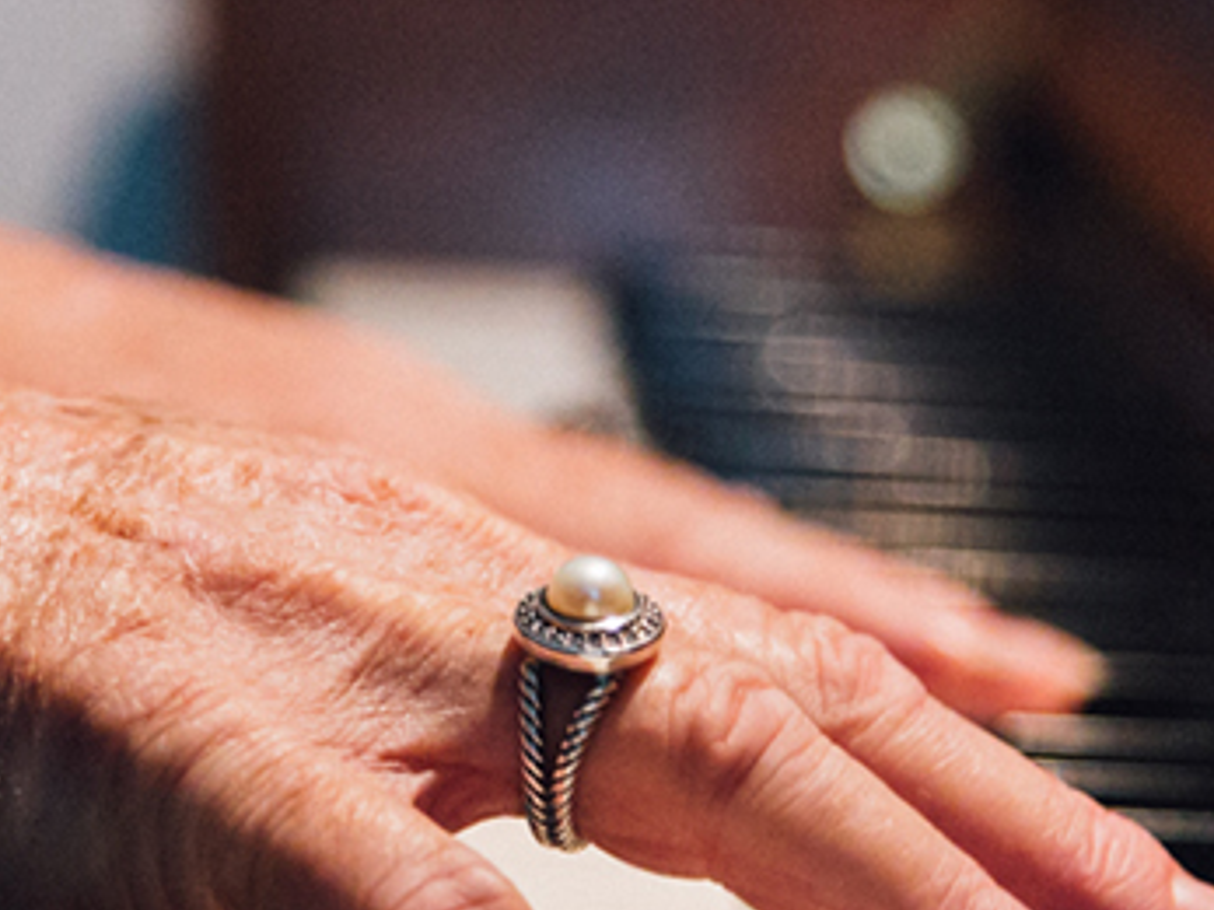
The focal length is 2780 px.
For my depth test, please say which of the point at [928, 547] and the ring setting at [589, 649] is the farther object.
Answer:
The point at [928, 547].
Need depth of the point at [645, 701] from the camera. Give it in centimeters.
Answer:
27.0 cm.
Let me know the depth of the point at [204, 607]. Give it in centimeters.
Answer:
27.4 cm.
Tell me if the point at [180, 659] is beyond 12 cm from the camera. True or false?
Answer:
True.
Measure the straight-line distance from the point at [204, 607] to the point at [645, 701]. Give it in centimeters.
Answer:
4.4 cm.
